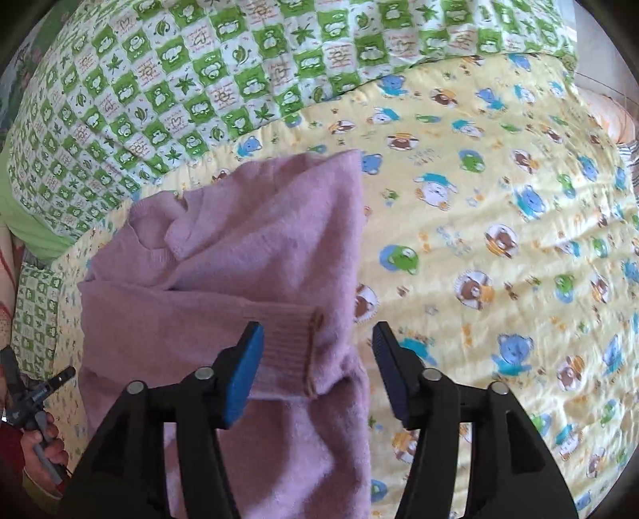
**Need the closer of the surface at column 334, row 417 and the surface at column 203, row 169 to the camera.**
the surface at column 334, row 417

**Give me the range from the camera to the surface at column 292, row 449.**
~5.0 inches

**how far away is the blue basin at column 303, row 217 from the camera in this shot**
no blue basin in view

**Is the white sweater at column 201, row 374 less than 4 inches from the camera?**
no white sweater visible

**Locate a green-and-white checked quilt and estimate the distance from the camera (inches).**
column 180, row 92, 8.7 inches

**the depth at the small mauve-pink knitted sweater at column 248, row 256?**
~7.5 inches

